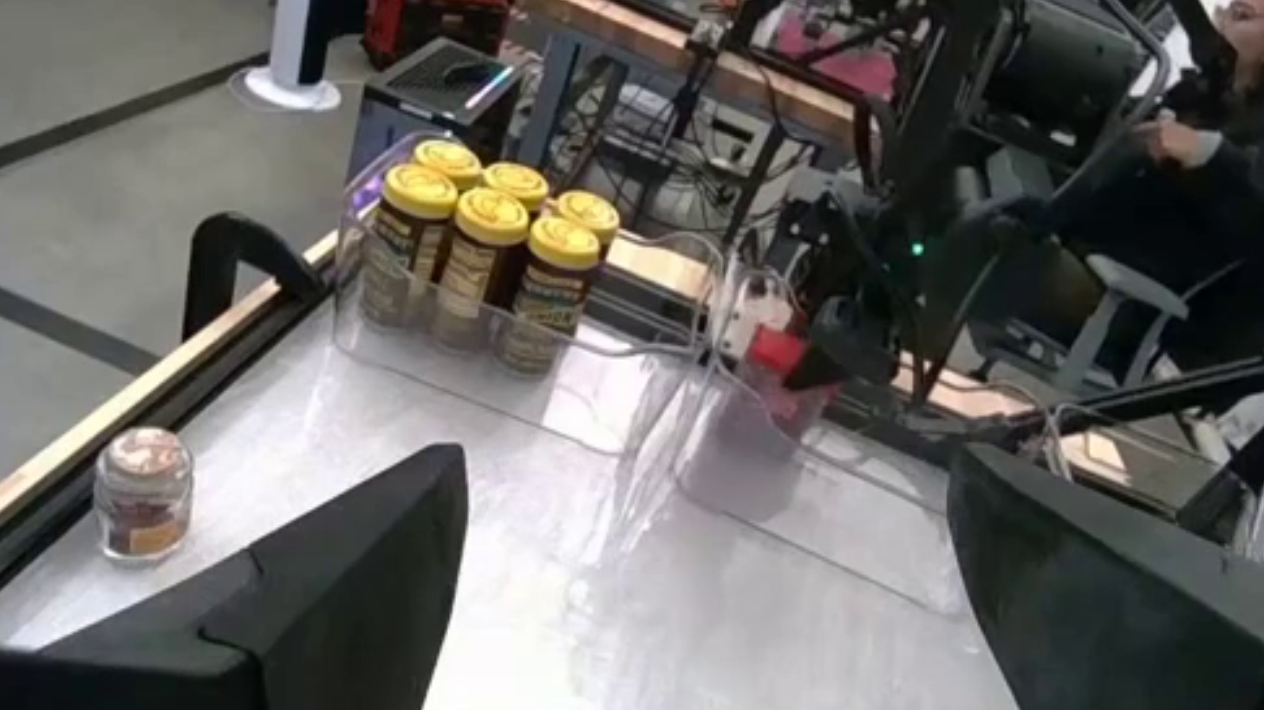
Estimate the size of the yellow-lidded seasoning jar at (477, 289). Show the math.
Real size ≈ 11.3 cm
Endpoints: (465, 349), (498, 191)
Size in pixels = √((498 − 465)² + (349 − 191)²) = 161 px
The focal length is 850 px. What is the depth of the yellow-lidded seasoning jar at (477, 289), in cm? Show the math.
Depth = focal length × real size ÷ size in pixels = 850 × 11.3 ÷ 161 = 59.7 cm
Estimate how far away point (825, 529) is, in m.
0.60
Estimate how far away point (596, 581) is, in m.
0.49
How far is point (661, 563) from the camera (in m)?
0.52
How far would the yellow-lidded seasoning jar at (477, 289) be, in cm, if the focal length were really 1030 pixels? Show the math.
Depth = focal length × real size ÷ size in pixels = 1030 × 11.3 ÷ 161 = 72.3 cm
